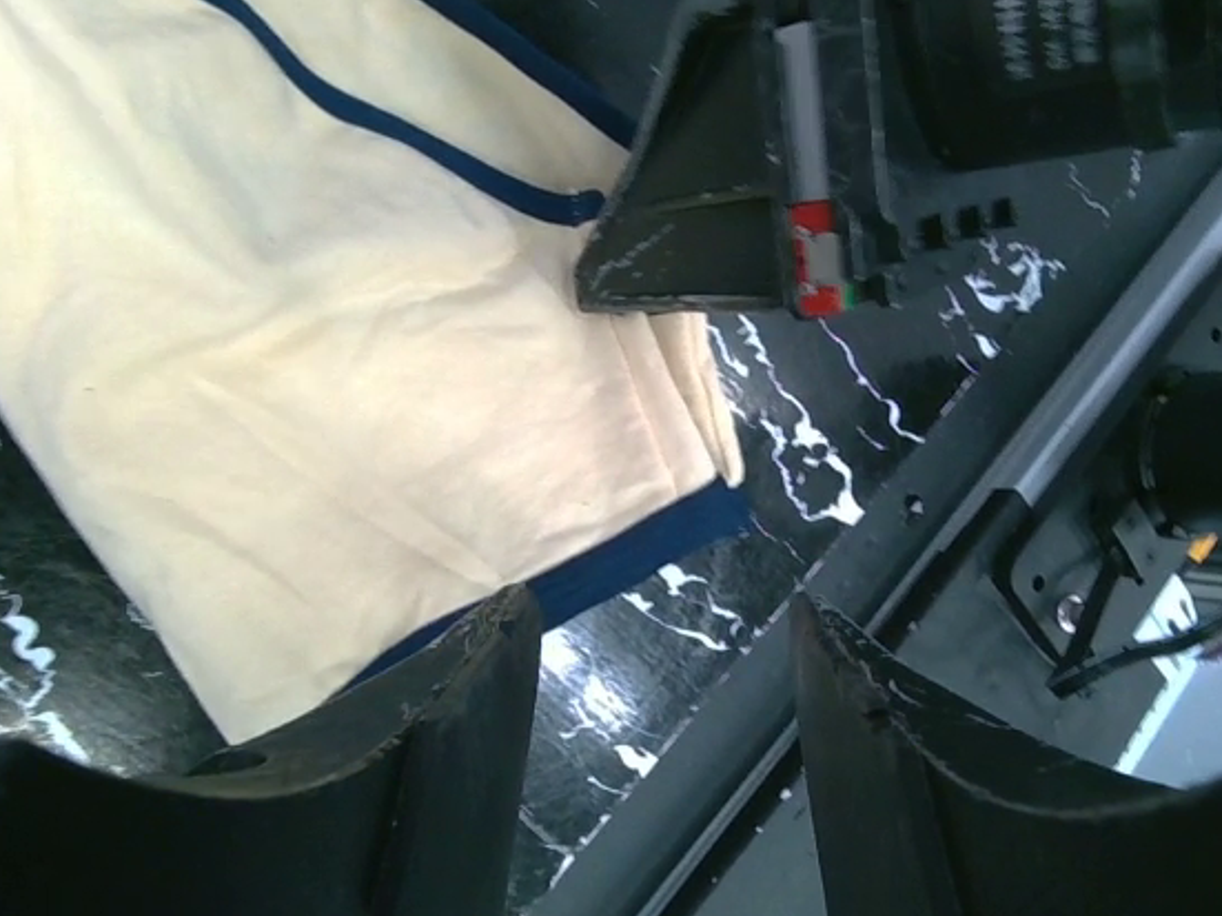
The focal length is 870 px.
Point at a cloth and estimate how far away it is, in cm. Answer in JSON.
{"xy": [289, 353], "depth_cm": 20.5}
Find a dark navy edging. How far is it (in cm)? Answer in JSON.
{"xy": [571, 209], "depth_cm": 23.7}
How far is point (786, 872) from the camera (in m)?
0.278
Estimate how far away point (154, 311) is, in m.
0.189
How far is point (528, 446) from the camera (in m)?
0.233
